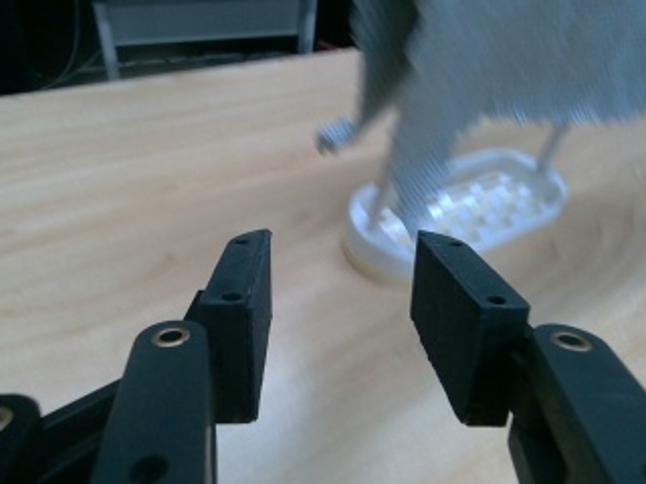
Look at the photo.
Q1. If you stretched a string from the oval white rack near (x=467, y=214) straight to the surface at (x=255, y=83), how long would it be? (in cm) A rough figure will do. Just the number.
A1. 25

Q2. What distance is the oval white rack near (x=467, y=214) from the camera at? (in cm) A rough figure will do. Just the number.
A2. 29

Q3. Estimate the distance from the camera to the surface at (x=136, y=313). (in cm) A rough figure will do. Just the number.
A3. 21

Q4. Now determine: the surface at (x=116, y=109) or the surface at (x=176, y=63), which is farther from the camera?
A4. surface at (x=176, y=63)

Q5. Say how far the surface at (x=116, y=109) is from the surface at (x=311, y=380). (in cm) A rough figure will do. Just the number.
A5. 29

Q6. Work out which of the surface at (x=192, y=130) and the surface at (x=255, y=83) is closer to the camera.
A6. surface at (x=192, y=130)

